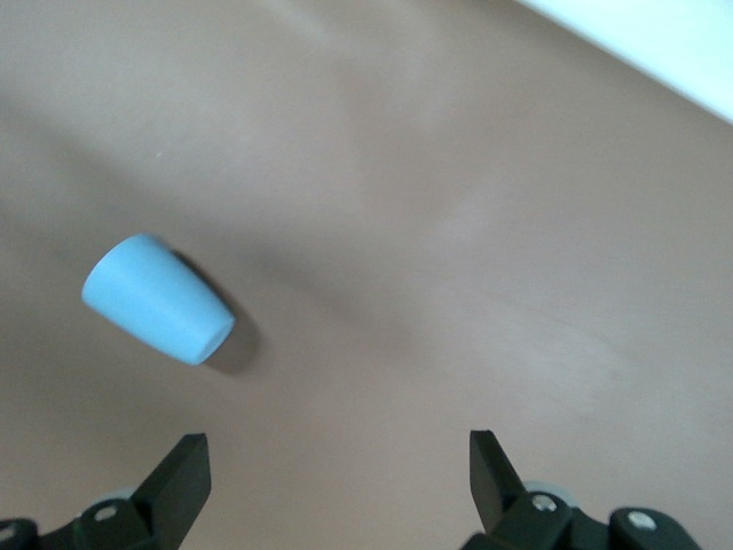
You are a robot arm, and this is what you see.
camera depth of the cup seen at (158, 299) (centimetres)	36
the cup seen at (158, 299) - width (centimetres)	7
the cup seen at (158, 299) longest visible dimension (centimetres)	12
